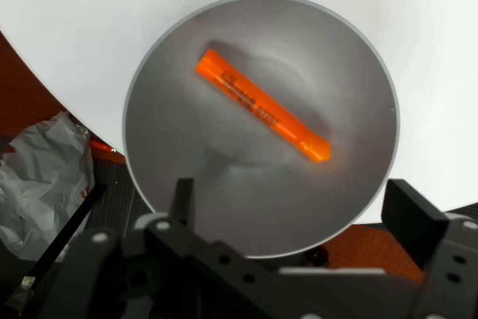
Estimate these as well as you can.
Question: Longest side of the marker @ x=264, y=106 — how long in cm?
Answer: 12.4 centimeters

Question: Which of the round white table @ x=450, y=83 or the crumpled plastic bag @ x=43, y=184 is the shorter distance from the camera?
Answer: the round white table

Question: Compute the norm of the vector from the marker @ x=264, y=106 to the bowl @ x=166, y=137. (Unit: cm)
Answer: 7.5 centimeters

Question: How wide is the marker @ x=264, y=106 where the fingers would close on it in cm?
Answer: 1.9 centimeters

